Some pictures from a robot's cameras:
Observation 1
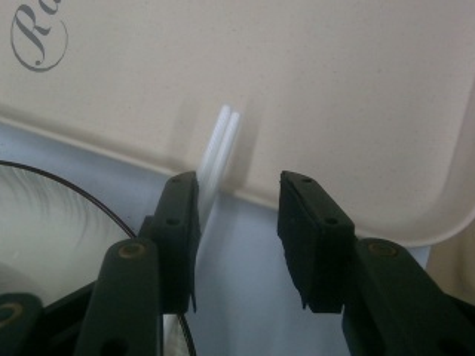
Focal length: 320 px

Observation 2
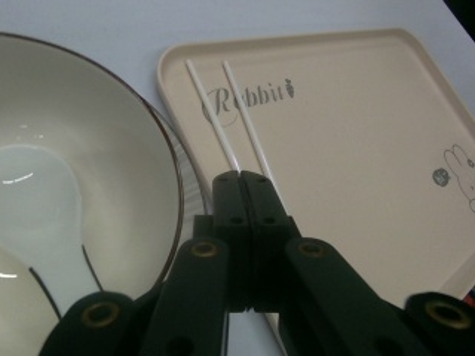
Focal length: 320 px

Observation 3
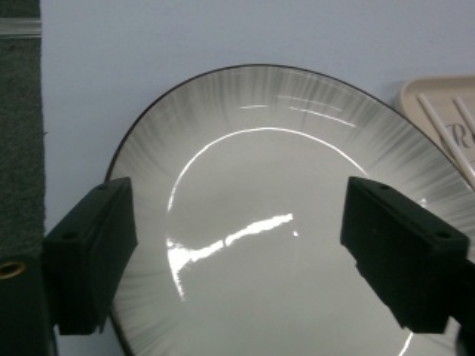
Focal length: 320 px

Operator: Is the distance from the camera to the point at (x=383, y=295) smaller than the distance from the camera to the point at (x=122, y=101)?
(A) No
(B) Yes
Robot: (B) Yes
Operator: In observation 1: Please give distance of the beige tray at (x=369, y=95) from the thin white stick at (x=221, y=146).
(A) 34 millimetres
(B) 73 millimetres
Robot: (B) 73 millimetres
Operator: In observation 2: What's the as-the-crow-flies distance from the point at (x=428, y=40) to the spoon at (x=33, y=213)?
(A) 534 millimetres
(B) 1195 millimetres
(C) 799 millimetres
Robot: (A) 534 millimetres
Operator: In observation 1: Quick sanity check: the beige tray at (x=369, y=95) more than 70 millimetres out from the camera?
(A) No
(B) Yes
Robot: (B) Yes
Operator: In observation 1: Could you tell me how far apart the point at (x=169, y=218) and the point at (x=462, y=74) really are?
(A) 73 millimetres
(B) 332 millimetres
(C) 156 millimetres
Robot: (C) 156 millimetres
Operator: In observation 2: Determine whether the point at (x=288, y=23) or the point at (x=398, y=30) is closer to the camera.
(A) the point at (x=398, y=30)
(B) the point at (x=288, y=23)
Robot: (B) the point at (x=288, y=23)
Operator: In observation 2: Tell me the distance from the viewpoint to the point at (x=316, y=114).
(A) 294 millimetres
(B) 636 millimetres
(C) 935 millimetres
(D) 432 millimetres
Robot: (A) 294 millimetres
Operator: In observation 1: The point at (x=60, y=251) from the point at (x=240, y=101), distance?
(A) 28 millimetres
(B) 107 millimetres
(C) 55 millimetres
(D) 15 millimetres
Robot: (B) 107 millimetres
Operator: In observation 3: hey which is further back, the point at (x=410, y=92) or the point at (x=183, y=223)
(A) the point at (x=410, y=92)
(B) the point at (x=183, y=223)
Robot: (A) the point at (x=410, y=92)
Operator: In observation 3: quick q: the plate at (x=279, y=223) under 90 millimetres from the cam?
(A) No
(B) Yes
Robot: (A) No
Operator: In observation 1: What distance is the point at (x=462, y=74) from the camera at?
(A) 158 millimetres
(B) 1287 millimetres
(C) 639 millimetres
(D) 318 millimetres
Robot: (A) 158 millimetres
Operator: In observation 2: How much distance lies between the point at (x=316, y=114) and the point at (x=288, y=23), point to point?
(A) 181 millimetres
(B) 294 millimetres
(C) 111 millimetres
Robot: (C) 111 millimetres
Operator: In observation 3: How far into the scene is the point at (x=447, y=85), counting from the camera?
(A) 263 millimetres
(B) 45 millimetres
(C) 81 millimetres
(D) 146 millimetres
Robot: (A) 263 millimetres
